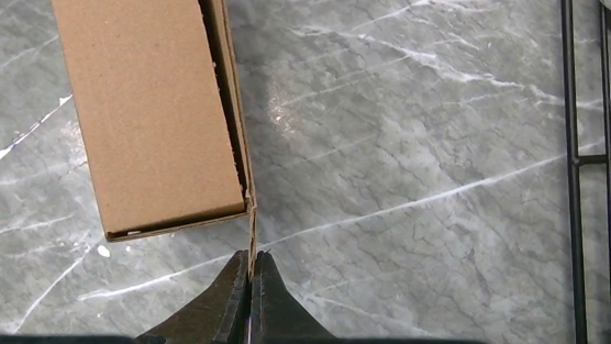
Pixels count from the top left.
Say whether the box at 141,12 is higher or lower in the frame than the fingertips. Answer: The box at 141,12 is higher in the frame.
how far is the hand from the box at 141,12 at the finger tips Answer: It's 3.7 in.
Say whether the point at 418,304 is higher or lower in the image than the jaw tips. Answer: The point at 418,304 is lower in the image.
